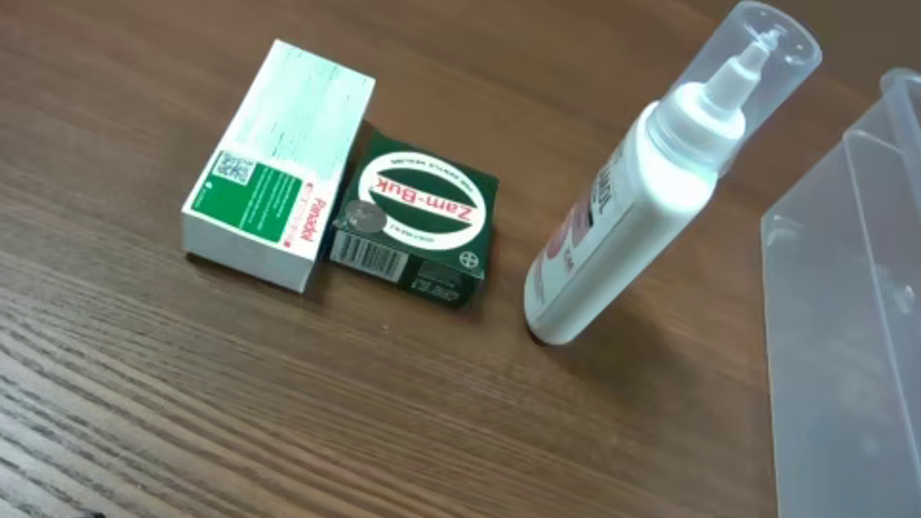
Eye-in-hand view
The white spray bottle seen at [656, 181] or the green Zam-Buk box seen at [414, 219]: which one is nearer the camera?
The white spray bottle.

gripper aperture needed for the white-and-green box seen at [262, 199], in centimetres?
Roughly 4.8 centimetres.

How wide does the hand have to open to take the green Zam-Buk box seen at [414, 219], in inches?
Roughly 2.4 inches.

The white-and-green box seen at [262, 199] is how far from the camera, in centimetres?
Roughly 23.6 centimetres.

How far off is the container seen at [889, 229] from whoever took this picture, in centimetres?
Roughly 25.9 centimetres.

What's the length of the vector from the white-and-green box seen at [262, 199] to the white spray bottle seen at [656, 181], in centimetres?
Roughly 14.1 centimetres.

